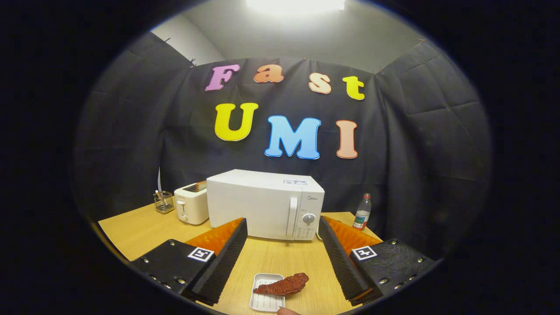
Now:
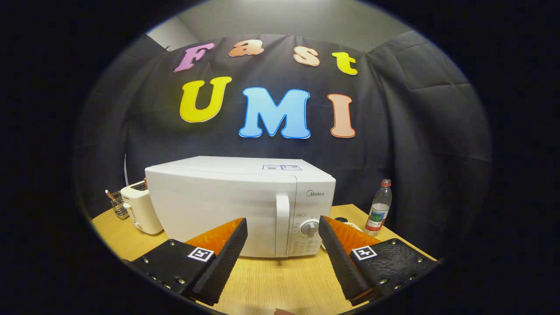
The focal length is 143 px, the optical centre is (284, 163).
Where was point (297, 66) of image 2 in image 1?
[311, 95]
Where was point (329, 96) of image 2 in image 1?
[337, 122]
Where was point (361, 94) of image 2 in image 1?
[365, 118]
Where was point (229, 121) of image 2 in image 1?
[256, 142]
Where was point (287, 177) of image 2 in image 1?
[297, 188]
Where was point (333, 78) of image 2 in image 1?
[342, 105]
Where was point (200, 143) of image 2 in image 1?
[232, 158]
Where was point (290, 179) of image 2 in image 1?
[298, 189]
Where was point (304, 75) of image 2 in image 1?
[317, 104]
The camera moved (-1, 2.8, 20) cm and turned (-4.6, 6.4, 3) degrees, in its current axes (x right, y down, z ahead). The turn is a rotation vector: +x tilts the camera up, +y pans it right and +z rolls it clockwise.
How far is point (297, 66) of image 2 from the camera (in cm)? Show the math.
Match in image 1: (311, 95)
Lens distortion: too large to triangulate
Depth by eye ≈ 65.4 cm
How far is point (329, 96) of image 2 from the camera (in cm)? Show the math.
Match in image 1: (337, 122)
Lens distortion: too large to triangulate
Depth by eye ≈ 68.4 cm
